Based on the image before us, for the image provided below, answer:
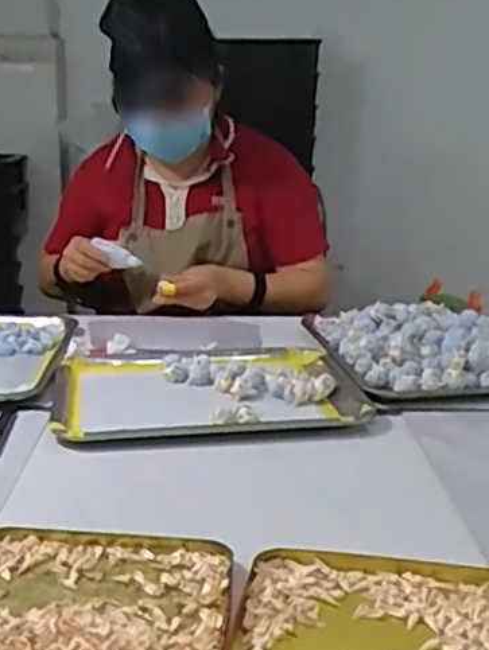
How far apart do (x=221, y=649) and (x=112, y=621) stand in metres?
0.08

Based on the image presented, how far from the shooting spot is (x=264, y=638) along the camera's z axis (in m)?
0.51

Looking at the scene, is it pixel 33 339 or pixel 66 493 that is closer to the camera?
pixel 66 493

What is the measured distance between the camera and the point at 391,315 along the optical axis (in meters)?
1.11

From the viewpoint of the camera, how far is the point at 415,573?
58.4 centimetres

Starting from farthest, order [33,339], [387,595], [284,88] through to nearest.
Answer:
[284,88] → [33,339] → [387,595]

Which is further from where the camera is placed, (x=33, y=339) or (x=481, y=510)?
(x=33, y=339)

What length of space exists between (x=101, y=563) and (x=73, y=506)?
15.8 centimetres

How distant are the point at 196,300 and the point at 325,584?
744mm

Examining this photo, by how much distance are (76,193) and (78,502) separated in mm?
790

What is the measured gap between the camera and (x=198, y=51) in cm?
123.8

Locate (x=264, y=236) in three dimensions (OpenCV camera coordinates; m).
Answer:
(0.034, -0.150, 1.385)

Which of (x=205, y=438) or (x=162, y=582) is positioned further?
(x=205, y=438)

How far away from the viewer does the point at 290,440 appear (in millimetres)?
853

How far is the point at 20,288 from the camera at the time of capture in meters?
2.54

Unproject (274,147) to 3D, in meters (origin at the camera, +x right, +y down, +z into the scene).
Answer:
(0.050, -0.304, 1.414)

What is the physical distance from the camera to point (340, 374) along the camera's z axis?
101.2cm

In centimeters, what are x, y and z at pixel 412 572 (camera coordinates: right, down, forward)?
(12.5, 18.4, 58.7)

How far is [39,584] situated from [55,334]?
606 millimetres

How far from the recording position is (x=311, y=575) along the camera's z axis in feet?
1.90

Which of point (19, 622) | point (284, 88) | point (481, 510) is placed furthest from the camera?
point (284, 88)

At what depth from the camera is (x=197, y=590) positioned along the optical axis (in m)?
0.56

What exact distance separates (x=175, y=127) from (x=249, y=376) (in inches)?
19.40
